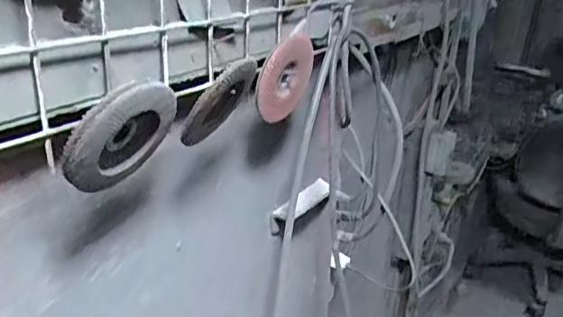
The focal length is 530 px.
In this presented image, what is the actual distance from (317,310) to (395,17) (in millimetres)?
522

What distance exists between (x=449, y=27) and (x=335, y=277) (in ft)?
1.828

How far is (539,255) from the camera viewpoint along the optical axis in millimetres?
1862

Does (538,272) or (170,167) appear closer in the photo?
(170,167)

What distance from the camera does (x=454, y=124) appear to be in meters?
1.595

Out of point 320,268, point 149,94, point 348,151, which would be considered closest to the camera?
point 149,94

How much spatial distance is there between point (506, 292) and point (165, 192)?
1.647 m

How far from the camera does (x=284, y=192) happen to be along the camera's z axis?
702 millimetres

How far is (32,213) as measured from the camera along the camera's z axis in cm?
41.0

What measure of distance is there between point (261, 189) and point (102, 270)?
0.783 feet

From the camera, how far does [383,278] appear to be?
1422 mm

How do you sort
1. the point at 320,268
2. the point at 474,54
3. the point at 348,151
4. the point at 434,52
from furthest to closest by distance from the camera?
the point at 474,54 > the point at 434,52 > the point at 320,268 > the point at 348,151

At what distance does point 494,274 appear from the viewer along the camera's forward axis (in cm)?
191.7

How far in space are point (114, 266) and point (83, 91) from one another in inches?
7.91

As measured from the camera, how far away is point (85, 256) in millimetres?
472

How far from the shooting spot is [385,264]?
1.388m

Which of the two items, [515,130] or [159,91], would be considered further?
[515,130]

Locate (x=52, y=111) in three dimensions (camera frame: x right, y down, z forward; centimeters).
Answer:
(-15.5, -3.2, 36.1)

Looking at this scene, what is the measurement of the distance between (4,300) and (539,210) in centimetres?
173.7

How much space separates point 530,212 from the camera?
5.869 ft

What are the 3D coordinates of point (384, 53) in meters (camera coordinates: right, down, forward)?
(0.185, -0.188, 0.953)

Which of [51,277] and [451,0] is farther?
[451,0]

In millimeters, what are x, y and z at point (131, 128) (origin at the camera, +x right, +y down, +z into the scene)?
(-113, -23, 401)
